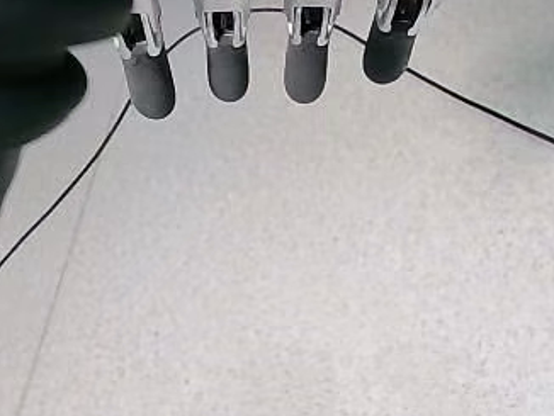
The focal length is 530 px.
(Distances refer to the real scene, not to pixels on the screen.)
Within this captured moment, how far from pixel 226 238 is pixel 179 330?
0.115 meters

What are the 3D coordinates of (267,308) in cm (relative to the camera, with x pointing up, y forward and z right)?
(-10.5, 56.5, -1.0)

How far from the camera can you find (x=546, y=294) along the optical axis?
493 mm

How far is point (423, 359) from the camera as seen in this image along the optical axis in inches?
19.61

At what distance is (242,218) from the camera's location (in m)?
0.625

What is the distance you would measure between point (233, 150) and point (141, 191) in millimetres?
131

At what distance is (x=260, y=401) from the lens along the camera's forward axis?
52.5cm

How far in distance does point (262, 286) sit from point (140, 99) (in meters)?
0.430

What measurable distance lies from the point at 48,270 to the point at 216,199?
0.788ft

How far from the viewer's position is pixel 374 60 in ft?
0.609

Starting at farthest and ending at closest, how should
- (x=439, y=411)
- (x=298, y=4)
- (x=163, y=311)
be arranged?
(x=163, y=311), (x=439, y=411), (x=298, y=4)

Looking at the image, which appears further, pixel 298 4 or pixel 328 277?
pixel 328 277

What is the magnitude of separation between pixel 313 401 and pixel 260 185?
0.252 meters

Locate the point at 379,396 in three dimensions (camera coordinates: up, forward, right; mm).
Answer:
(-171, 495, 93)

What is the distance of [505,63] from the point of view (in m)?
0.616

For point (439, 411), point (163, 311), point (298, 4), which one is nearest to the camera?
point (298, 4)

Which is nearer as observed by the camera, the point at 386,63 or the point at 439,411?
the point at 386,63

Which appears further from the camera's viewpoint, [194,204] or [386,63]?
[194,204]

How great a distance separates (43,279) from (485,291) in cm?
52.0

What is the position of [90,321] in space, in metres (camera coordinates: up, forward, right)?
(-0.133, 0.625, -0.218)

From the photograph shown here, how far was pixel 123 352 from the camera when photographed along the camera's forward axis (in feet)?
1.948

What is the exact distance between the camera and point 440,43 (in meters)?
0.656

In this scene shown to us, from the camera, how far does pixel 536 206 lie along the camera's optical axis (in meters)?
0.533
